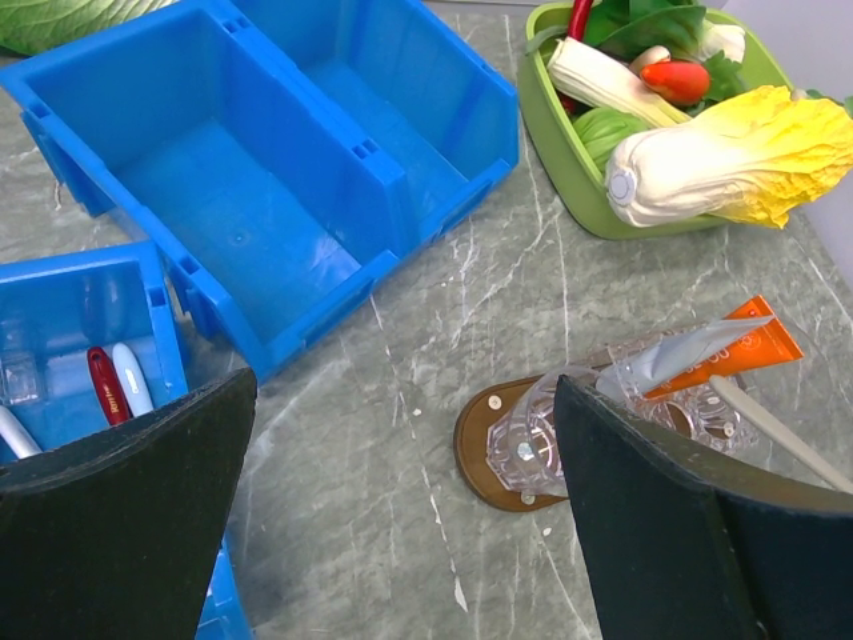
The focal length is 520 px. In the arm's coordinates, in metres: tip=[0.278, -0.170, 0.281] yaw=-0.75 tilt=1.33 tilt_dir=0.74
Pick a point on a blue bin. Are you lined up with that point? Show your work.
Blue bin: at (80, 300)
Where the gripper would land if lowered vertically: (308, 493)
Gap right in the image ≈ -0.153 m
Gap up in the image ≈ 0.094 m
Image right, in the arm's axes = (cos(yaw), sin(yaw)) = (cos(-0.75), sin(-0.75)) = (0.732, -0.682)
Image up, in the arm's axes = (-sin(yaw), cos(yaw)) = (0.682, 0.732)
Move = gap right * image right + gap up * image up = -0.153 * (0.732, -0.682) + 0.094 * (0.682, 0.732) = (-0.048, 0.173) m
Goal = tip + move = (0.278, -0.170) + (-0.048, 0.173) = (0.230, 0.003) m
Length of the move = sqrt((-0.048)^2 + 0.173^2) = 0.180 m
Lined up (within 0.02 m)? 0.180 >= 0.02, so no
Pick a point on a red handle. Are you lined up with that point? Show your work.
Red handle: at (108, 387)
Where the gripper would land if lowered vertically: (308, 493)
Gap right in the image ≈ -0.144 m
Gap up in the image ≈ 0.060 m
Image right, in the arm's axes = (cos(yaw), sin(yaw)) = (cos(-0.75), sin(-0.75)) = (0.732, -0.682)
Image up, in the arm's axes = (-sin(yaw), cos(yaw)) = (0.682, 0.732)
Move = gap right * image right + gap up * image up = -0.144 * (0.732, -0.682) + 0.060 * (0.682, 0.732) = (-0.064, 0.142) m
Goal = tip + move = (0.278, -0.170) + (-0.064, 0.142) = (0.214, -0.028) m
Length of the move = sqrt((-0.064)^2 + 0.142^2) = 0.156 m
Lined up (within 0.02 m)? 0.156 >= 0.02, so no
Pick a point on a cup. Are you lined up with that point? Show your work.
Cup: at (533, 432)
Where the gripper would land if lowered vertically: (308, 493)
Gap right in the image ≈ 0.141 m
Gap up in the image ≈ 0.037 m
Image right, in the arm's axes = (cos(yaw), sin(yaw)) = (cos(-0.75), sin(-0.75)) = (0.732, -0.682)
Image up, in the arm's axes = (-sin(yaw), cos(yaw)) = (0.682, 0.732)
Move = gap right * image right + gap up * image up = 0.141 * (0.732, -0.682) + 0.037 * (0.682, 0.732) = (0.128, -0.069) m
Goal = tip + move = (0.278, -0.170) + (0.128, -0.069) = (0.406, -0.239) m
Length of the move = sqrt(0.128^2 + (-0.069)^2) = 0.145 m
Lined up (within 0.02 m)? 0.145 >= 0.02, so no
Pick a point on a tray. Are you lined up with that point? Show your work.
Tray: at (483, 460)
Where the gripper would land if lowered vertically: (308, 493)
Gap right in the image ≈ 0.125 m
Gap up in the image ≈ 0.027 m
Image right, in the arm's axes = (cos(yaw), sin(yaw)) = (cos(-0.75), sin(-0.75)) = (0.732, -0.682)
Image up, in the arm's axes = (-sin(yaw), cos(yaw)) = (0.682, 0.732)
Move = gap right * image right + gap up * image up = 0.125 * (0.732, -0.682) + 0.027 * (0.682, 0.732) = (0.110, -0.065) m
Goal = tip + move = (0.278, -0.170) + (0.110, -0.065) = (0.388, -0.235) m
Length of the move = sqrt(0.110^2 + (-0.065)^2) = 0.128 m
Lined up (within 0.02 m)? 0.128 >= 0.02, so no
